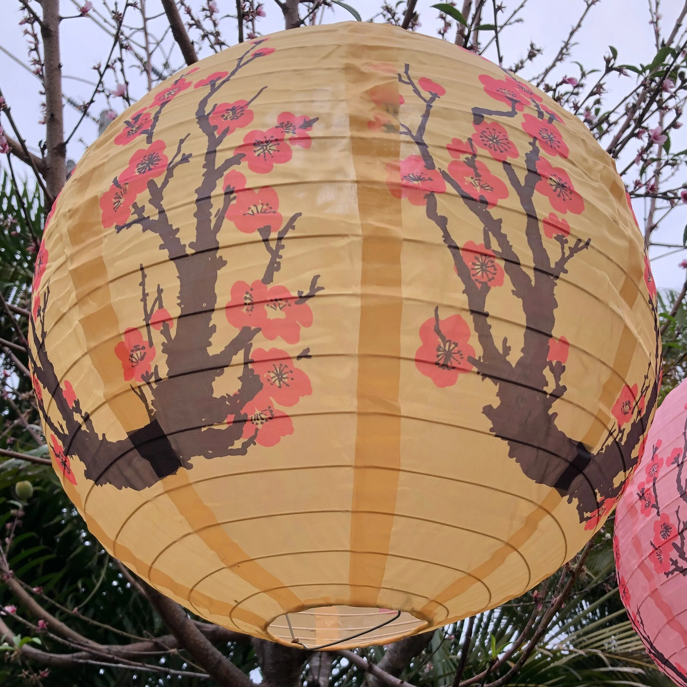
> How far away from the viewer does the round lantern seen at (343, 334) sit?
~60.0 cm
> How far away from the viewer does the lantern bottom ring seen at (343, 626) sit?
~79.1 cm
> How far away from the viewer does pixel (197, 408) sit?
~61.8 cm
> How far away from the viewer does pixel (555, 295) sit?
~63.5 cm
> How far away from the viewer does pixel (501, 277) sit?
~61.9 cm
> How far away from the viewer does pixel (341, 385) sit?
~60.1 cm
